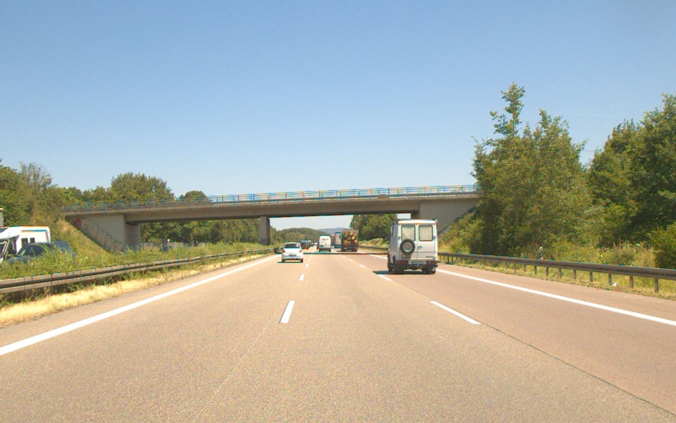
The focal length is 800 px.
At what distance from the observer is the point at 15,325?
15300 millimetres

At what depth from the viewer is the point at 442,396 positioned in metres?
7.98

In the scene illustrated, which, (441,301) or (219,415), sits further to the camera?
(441,301)

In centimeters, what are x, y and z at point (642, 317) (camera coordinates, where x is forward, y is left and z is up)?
(1641, -626, -208)

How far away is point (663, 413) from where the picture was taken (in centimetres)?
721

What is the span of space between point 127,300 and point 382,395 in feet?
47.7

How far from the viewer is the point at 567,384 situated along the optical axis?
28.0 ft

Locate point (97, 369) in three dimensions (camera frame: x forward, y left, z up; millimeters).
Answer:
(9626, 2938, -1837)

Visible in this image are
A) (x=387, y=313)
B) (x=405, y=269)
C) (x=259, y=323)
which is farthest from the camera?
(x=405, y=269)

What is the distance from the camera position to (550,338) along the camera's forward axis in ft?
42.3

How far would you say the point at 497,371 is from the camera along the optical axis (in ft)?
31.3

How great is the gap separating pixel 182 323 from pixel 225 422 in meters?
8.60

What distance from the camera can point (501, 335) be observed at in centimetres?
1309

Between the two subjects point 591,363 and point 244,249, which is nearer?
point 591,363

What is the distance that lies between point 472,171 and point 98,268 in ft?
140

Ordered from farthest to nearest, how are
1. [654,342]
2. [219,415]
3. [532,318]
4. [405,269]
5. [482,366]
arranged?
[405,269]
[532,318]
[654,342]
[482,366]
[219,415]

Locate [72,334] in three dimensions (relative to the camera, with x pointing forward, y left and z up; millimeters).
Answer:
(13510, 4554, -2009)

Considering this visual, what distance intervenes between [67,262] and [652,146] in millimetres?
37349

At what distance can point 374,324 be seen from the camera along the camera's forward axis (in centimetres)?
1498

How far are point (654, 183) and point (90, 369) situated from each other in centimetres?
4259

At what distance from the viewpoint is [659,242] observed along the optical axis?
108ft

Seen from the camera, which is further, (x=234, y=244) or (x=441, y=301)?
(x=234, y=244)

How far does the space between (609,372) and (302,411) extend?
4.21 meters
